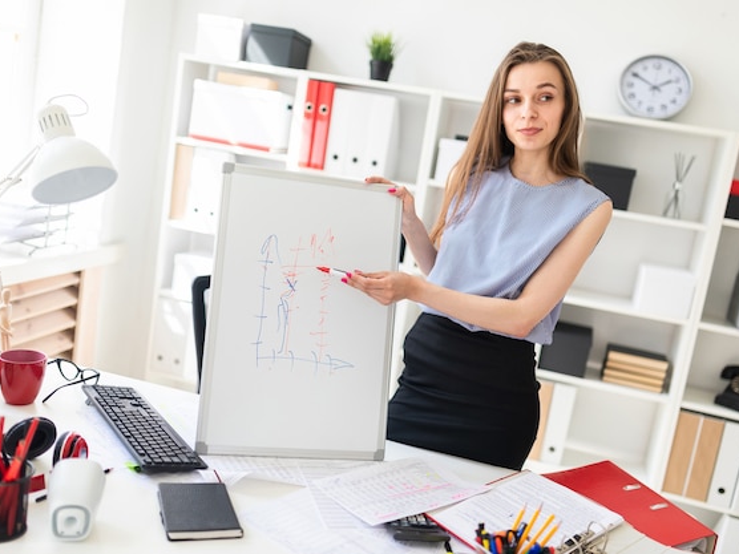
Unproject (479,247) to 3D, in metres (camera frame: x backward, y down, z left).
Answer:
(-1.81, -0.07, -0.26)

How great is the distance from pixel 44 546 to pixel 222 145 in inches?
97.7

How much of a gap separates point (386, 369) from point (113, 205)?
2.22m

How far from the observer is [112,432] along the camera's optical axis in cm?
153

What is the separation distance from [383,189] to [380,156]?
5.41ft

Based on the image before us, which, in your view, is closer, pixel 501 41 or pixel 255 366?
pixel 255 366

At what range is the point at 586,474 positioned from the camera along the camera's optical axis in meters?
1.60

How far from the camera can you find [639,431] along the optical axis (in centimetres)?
347

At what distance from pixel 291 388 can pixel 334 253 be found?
29 centimetres

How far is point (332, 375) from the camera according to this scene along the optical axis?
1585mm

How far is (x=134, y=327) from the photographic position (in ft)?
12.7

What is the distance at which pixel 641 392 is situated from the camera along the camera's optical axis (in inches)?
124

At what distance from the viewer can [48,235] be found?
9.83 feet

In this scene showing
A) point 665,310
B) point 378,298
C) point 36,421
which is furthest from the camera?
point 665,310

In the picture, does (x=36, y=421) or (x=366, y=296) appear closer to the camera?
(x=36, y=421)

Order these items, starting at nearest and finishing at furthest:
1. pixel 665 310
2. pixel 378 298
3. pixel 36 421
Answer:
pixel 36 421 < pixel 378 298 < pixel 665 310

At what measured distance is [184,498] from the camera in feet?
4.22

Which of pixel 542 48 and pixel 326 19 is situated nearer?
pixel 542 48

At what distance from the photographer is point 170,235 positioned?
11.8 feet

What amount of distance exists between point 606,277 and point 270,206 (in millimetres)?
2250

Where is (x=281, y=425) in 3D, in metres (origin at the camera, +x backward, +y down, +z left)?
(-1.54, 0.30, 0.18)

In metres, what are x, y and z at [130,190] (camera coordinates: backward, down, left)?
(-3.58, -0.41, 1.12)

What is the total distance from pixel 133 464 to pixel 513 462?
89 cm
